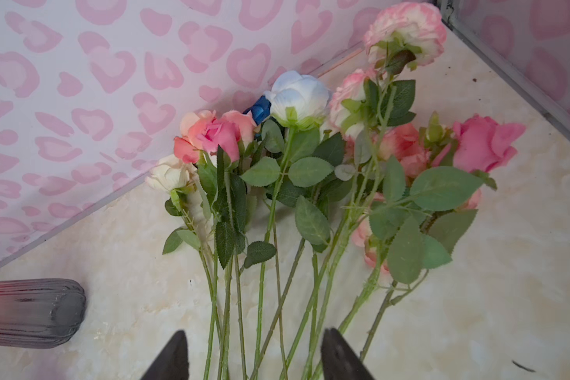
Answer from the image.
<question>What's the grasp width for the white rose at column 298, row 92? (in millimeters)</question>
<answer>about 78 mm</answer>
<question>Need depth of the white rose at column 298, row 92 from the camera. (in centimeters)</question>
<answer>about 31 cm</answer>
